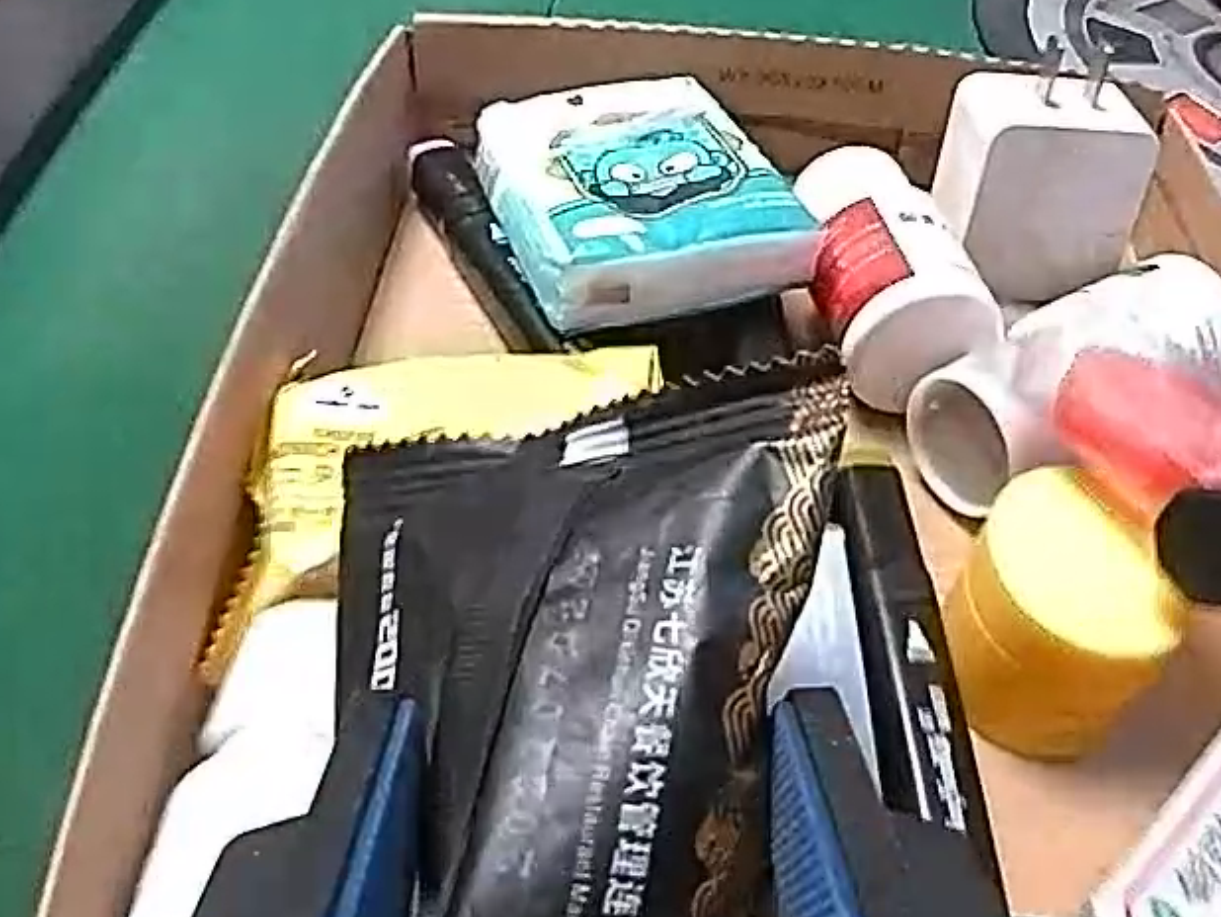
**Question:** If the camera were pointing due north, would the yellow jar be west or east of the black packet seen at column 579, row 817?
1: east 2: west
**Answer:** 1

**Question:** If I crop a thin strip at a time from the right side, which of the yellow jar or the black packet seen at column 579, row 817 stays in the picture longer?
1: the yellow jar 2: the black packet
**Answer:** 2

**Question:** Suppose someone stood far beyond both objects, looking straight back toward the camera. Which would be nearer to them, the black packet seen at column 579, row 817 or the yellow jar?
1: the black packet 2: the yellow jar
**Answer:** 2

